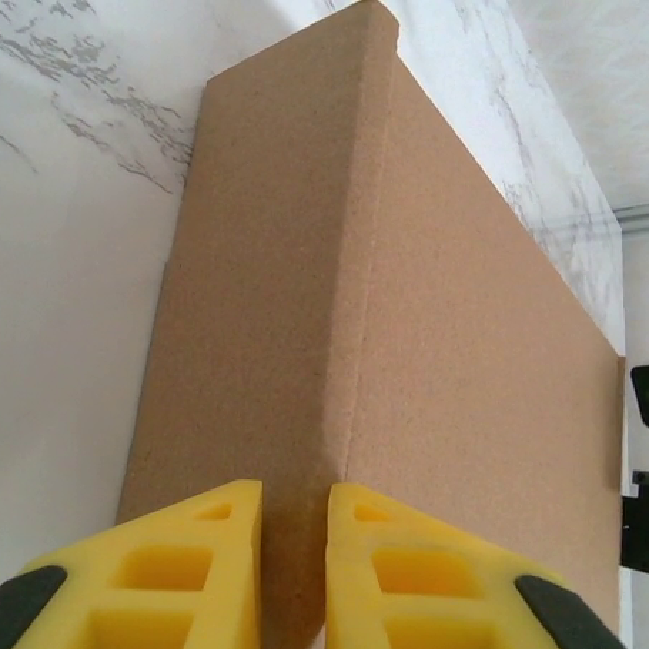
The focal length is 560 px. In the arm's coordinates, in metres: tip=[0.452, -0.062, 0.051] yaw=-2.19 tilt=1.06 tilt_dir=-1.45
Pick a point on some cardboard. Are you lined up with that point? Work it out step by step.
Cardboard: pixel (405, 360)
Going straight down, the gripper lands at: (290, 513)
Error right in the image ≈ 0.034 m
Error up in the image ≈ 0.029 m
Image right, in the arm's axes = (cos(yaw), sin(yaw)) = (cos(-2.19), sin(-2.19)) = (-0.580, -0.814)
Image up, in the arm's axes = (-sin(yaw), cos(yaw)) = (0.814, -0.580)
Move = error right * image right + error up * image up = 0.034 * (-0.580, -0.814) + 0.029 * (0.814, -0.580) = (0.004, -0.044) m
Target = tip + move = (0.452, -0.062) + (0.004, -0.044) = (0.456, -0.106) m
Distance to move = sqrt(0.004^2 + (-0.044)^2) = 0.044 m
Lined up (within 0.02 m)? 0.044 >= 0.02, so no
